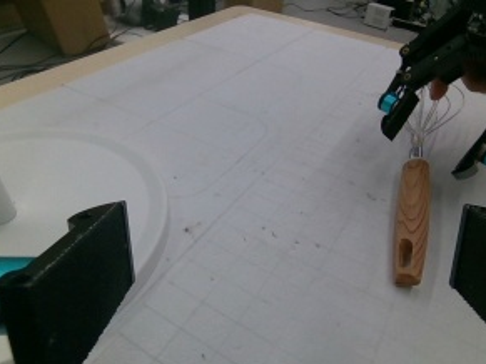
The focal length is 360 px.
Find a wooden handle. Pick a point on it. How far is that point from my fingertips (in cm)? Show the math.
Where the fingertips would meet: at (286, 224), depth ≈ 11.4 cm
Wooden handle: at (413, 189), depth ≈ 26.8 cm
Ahead = object depth − fingertip depth = 26.8 − 11.4 = 15.4 cm
Right of the fingertips ≈ 10.7 cm
Down from the fingertips ≈ -1.6 cm
Straight-line distance = √(ahead² + right² + down²) = √(15.4² + 10.7² + (-1.6)²) = 18.8 cm
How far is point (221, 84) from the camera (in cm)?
42.5
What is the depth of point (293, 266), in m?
0.232
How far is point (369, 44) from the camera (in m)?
0.585
